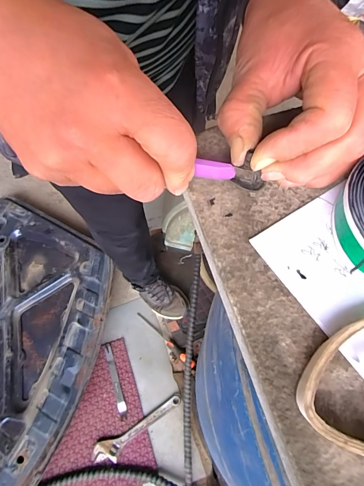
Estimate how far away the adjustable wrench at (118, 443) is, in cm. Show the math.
Edges: (91, 458), (180, 403)
Actual size parallel to the image plane ≈ 30.7 cm
Apparent size = √((180 − 91)² + (458 − 403)²) = 105 px
Focal length ≈ 320 px
Depth = focal length × actual size / apparent size = 320 × 30.7 / 105 = 93.6 cm
